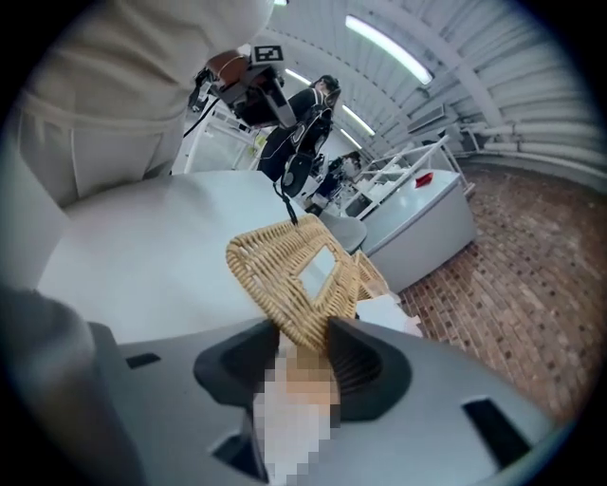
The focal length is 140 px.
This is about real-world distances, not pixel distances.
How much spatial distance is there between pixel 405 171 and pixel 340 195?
6.713ft

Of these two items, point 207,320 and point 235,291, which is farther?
point 235,291

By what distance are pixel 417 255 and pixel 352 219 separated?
1.957 feet

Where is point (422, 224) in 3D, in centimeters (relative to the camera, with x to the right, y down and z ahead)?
(76.5, -13.2, 77.5)

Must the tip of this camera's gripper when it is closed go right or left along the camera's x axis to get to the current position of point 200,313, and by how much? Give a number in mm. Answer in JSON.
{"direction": "left", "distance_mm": 109}

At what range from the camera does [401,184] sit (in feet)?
3.729

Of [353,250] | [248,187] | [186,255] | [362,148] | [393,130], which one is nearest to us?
[186,255]

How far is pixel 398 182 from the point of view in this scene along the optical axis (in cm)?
113.5

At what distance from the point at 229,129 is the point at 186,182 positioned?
1754mm

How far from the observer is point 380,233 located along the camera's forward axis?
0.957 metres

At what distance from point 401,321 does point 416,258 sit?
3.076 feet

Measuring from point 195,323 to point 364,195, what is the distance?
2.113m

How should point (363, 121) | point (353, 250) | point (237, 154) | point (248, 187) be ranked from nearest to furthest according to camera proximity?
point (248, 187), point (353, 250), point (237, 154), point (363, 121)

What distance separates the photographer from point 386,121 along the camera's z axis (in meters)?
2.586

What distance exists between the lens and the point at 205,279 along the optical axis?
159 mm

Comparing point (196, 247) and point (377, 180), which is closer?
point (196, 247)

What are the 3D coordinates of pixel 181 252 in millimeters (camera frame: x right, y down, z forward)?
(-161, 11, 154)

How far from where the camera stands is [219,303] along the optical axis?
0.504 ft

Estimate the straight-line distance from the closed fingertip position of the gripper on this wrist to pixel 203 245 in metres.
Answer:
0.168

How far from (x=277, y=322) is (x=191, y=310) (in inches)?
4.32

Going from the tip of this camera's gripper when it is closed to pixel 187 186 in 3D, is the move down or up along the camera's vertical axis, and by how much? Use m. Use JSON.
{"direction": "up", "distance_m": 0.164}

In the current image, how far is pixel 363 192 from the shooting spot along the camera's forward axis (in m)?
1.915

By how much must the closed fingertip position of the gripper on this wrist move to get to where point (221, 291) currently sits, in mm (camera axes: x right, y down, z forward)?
(-99, 7, 58)

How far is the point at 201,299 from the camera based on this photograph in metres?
0.141

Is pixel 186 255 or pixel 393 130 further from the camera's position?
pixel 393 130

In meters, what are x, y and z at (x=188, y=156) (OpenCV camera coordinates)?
(-1.446, -1.103, 1.323)

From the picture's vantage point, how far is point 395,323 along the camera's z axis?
20.7cm
